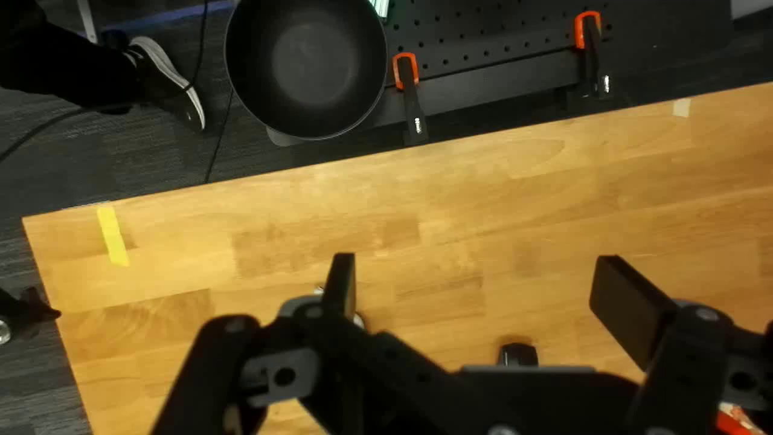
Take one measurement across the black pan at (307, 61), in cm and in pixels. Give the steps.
Physical size ≈ 21.2 cm
Opposite edges: (227, 70), (387, 70)
Apparent size = 387 − 227 = 160 px
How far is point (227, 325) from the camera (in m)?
0.106
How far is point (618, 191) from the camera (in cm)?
65.3
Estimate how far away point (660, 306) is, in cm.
12.4
